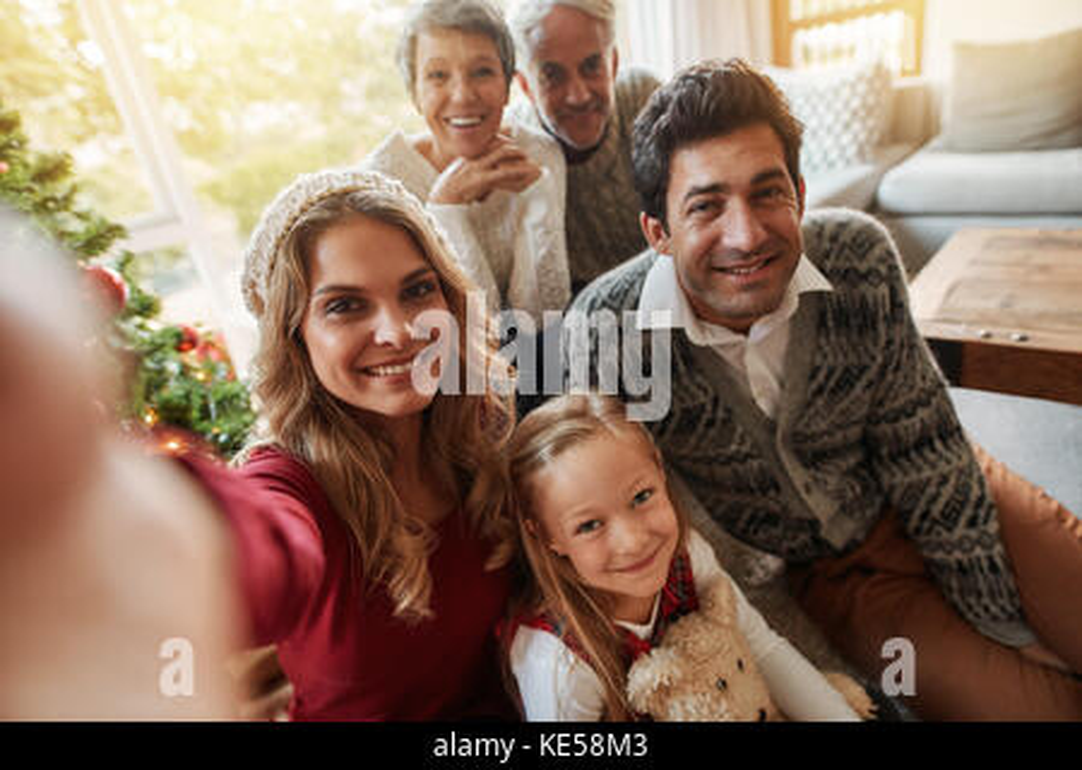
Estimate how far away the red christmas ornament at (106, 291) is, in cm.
110.4
